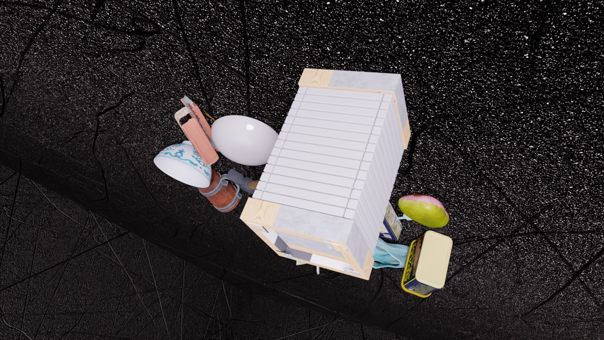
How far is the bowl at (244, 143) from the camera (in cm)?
87.8
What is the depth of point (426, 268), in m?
0.999
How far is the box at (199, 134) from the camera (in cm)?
90.6
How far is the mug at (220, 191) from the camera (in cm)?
118.9
